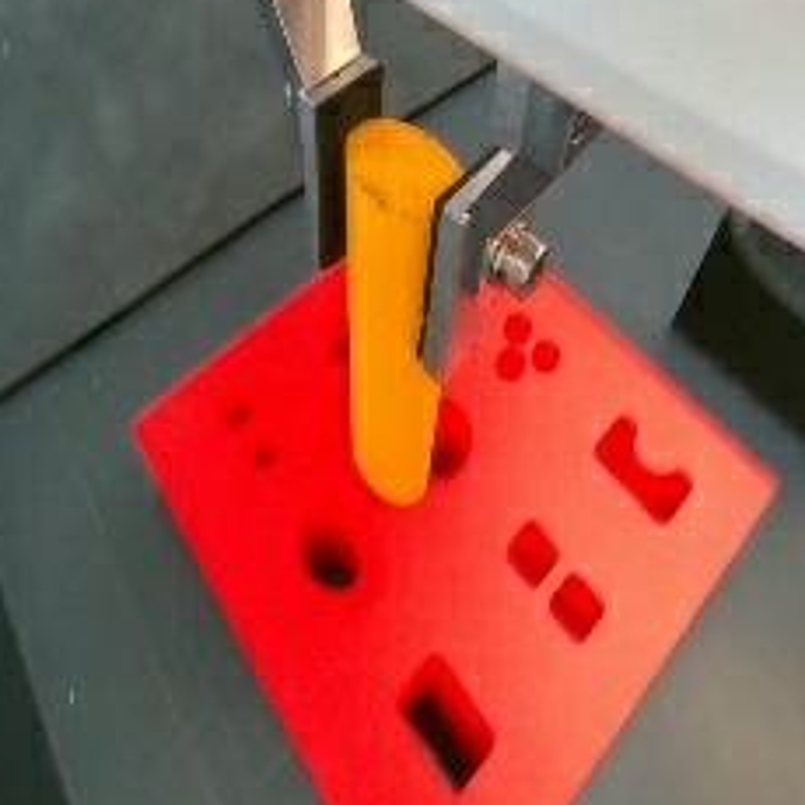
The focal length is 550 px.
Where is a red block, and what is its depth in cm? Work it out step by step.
Pixel: (460, 663)
Edge pixels: (274, 705), (611, 331)
Size in the image = sqrt((611 - 274)**2 + (705 - 331)**2) = 503 px
Actual size ~ 23.0 cm
Depth = focal length * actual size / size in the image = 550 * 23.0 / 503 = 25.1 cm
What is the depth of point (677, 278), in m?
0.39
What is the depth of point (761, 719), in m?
0.26
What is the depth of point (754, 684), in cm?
26.9
